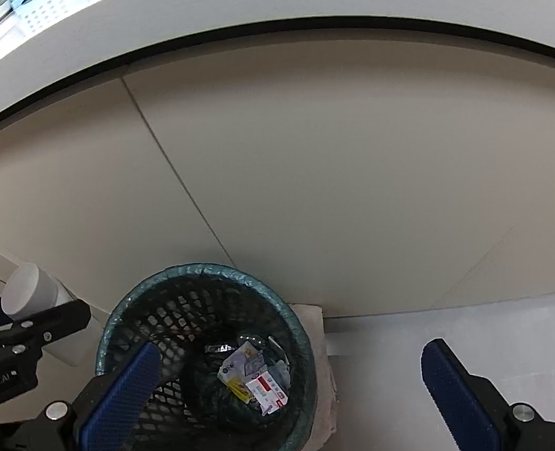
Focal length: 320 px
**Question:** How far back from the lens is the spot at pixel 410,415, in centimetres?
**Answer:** 68.5 cm

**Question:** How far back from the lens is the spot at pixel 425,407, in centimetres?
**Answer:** 68.5 cm

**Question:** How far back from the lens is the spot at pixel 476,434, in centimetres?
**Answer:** 5.7 cm

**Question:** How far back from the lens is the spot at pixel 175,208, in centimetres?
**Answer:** 32.7 cm

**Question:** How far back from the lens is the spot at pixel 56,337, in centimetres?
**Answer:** 13.6 cm

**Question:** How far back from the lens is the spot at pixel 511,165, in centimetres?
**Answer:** 24.1 cm

